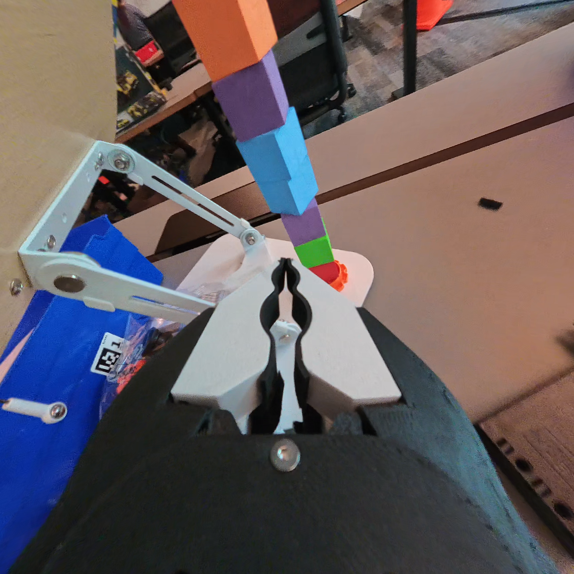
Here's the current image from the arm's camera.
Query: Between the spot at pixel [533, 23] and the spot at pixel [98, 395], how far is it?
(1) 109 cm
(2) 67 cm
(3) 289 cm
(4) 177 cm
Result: (3)
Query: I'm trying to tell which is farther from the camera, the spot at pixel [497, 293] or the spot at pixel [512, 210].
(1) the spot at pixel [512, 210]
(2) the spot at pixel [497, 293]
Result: (1)
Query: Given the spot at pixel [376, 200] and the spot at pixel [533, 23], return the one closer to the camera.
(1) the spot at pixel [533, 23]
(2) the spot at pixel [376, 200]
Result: (2)
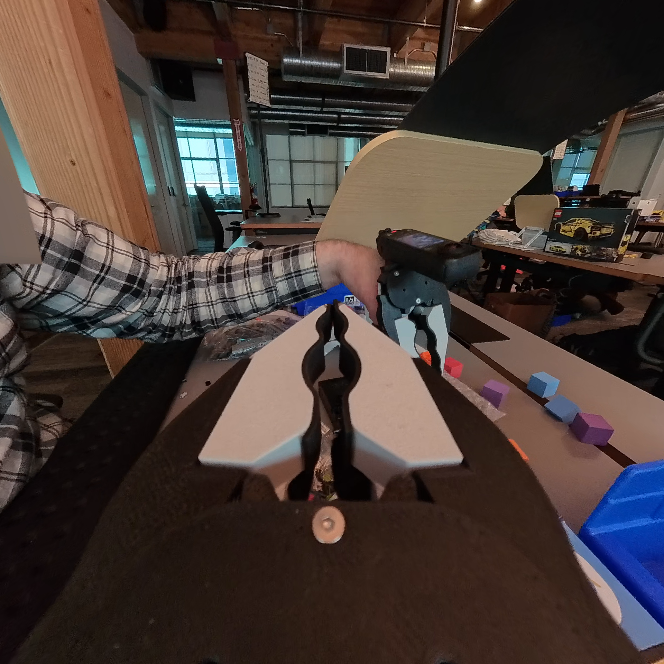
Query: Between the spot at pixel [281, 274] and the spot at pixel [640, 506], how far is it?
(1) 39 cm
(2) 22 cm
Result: (1)
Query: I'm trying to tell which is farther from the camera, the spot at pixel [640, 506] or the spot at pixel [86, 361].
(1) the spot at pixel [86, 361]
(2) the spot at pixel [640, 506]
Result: (1)
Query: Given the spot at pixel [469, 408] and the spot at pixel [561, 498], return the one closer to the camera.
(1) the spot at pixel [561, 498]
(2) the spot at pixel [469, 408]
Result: (2)
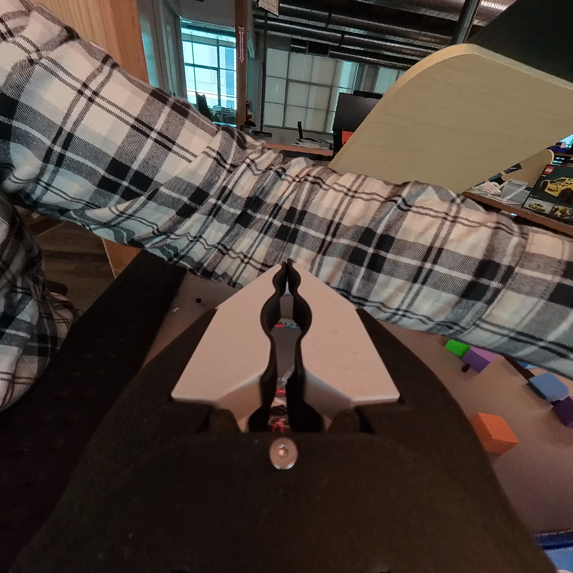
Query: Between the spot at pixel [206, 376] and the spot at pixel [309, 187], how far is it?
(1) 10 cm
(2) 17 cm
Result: (2)
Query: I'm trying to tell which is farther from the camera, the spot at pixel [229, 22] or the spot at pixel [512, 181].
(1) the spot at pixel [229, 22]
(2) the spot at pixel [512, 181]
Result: (1)
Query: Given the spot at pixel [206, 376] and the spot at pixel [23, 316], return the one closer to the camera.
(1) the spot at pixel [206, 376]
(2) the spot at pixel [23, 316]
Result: (1)
